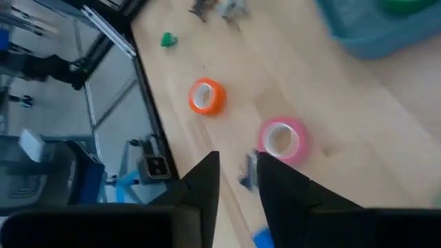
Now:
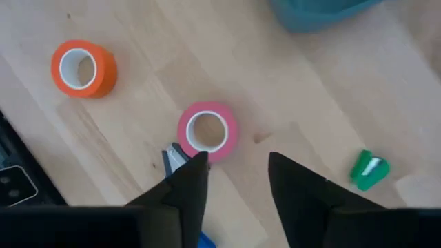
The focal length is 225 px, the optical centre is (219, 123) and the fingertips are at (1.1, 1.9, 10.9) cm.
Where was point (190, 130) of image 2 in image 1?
[268, 139]
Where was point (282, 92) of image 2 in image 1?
[352, 112]
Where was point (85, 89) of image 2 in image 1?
[205, 109]
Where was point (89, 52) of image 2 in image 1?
[211, 86]
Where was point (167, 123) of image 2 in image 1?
[254, 135]
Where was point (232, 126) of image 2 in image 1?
[302, 138]
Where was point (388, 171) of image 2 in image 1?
out of view
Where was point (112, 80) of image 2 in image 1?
[222, 103]
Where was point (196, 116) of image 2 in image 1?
[274, 129]
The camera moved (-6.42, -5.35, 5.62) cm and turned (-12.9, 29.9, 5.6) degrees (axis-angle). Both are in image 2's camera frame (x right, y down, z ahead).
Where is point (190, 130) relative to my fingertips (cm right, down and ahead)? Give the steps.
In image 1: (268, 139)
Lens distortion: small
With the camera's turn undone = (268, 139) rotated by (12.9, -29.9, -5.6) degrees = (146, 88)
Disparity in x = 146 - 190 = -44 px
Pixels from centre = 146 - 219 = -73 px
Depth = (focal length * move right - pixels from centre * move ahead) / disparity = (225 * (-6.42) - (-73) * 5.62) / (-44) = (-1444.5 - (-410.26)) / (-44) = -1034.24 / (-44) = 23.5 cm
Right of the camera = (x - centre x) * depth / focal length = (190 - 219) * 23.5 / 225 = -3.0 cm
Down from the camera = (y - centre y) * depth / focal length = (130 - 123) * 23.5 / 225 = 0.7 cm
Offset = (right, down, depth) - fingertips = (-3.0, 0.7, 23.5) - (1.1, 1.9, 10.9) = (-4.1, -1.2, 12.6) cm
Between the fingers? no
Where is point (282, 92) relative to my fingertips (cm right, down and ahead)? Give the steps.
In image 1: (352, 112)
Lens distortion: small
With the camera's turn undone = (352, 112) rotated by (12.9, -29.9, -5.6) degrees = (220, 58)
Disparity in x = 220 - 282 = -62 px
Pixels from centre = 220 - 219 = 1 px
Depth = (focal length * move right - pixels from centre * move ahead) / disparity = (225 * (-6.42) - 1 * 5.62) / (-62) = (-1444.5 - 5.62) / (-62) = -1450.12 / (-62) = 23.4 cm
Right of the camera = (x - centre x) * depth / focal length = (282 - 219) * 23.4 / 225 = 6.6 cm
Down from the camera = (y - centre y) * depth / focal length = (92 - 123) * 23.4 / 225 = -3.2 cm
Offset = (right, down, depth) - fingertips = (6.6, -3.2, 23.4) - (1.1, 1.9, 10.9) = (5.5, -5.1, 12.5) cm
Between the fingers? no
